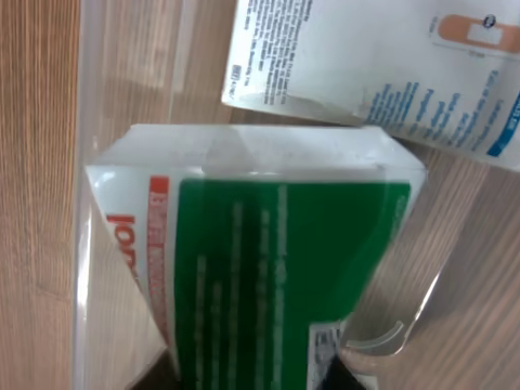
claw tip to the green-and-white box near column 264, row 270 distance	0.04 meters.
